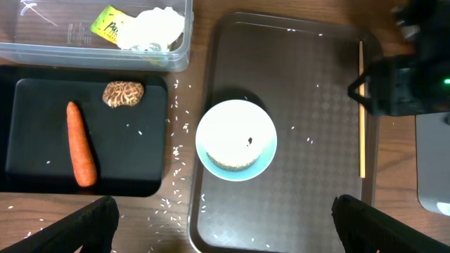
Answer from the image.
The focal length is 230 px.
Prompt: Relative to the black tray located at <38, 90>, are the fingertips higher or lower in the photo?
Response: Lower

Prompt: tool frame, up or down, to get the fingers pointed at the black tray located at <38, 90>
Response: down

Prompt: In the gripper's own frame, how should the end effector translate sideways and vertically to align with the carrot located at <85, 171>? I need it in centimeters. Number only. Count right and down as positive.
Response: -21.4, 14.1

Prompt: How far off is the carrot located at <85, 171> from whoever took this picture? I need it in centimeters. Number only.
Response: 34.4

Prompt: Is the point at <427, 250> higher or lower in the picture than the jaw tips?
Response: Lower

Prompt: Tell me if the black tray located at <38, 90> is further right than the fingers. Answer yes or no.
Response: No

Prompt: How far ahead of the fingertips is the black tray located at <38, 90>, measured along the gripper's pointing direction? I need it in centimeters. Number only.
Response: 29.0

